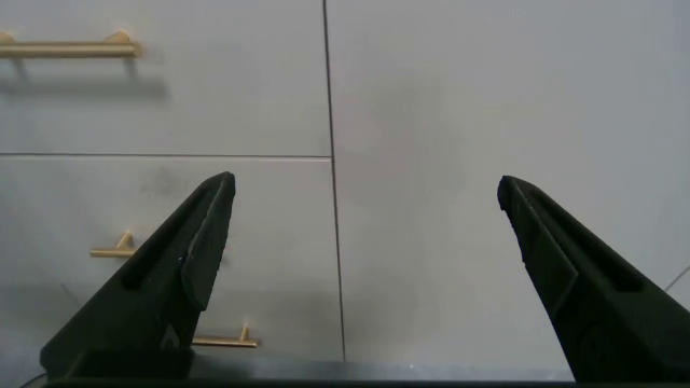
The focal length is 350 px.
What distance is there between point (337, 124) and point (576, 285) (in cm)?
22.5

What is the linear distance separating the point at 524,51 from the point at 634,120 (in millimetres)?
118

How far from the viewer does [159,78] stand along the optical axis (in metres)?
0.27

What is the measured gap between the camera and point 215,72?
0.26 meters

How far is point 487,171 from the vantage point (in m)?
0.32

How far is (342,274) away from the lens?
0.44 m

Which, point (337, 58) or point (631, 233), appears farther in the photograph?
point (631, 233)

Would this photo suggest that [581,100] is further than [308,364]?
No

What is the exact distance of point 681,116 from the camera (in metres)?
0.27

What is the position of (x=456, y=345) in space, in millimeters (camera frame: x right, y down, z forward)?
(183, 242, 568)

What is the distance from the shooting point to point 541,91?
0.856 ft

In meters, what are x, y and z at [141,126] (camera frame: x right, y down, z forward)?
(-0.172, -0.059, 0.299)

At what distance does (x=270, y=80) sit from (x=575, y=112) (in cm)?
23.7

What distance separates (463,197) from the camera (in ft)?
1.12

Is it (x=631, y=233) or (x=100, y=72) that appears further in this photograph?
(x=631, y=233)

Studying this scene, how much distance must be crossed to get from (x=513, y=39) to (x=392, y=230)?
21.1 centimetres

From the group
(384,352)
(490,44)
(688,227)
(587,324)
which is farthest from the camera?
(384,352)

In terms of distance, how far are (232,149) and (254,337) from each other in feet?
1.24

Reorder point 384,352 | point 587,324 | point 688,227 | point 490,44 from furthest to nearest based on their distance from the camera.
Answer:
point 384,352
point 688,227
point 490,44
point 587,324

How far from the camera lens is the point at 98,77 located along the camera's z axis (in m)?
0.27

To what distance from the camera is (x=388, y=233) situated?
15.04 inches

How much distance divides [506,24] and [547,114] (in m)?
0.09

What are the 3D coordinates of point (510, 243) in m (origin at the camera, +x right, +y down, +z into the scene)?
(0.185, 0.052, 0.389)
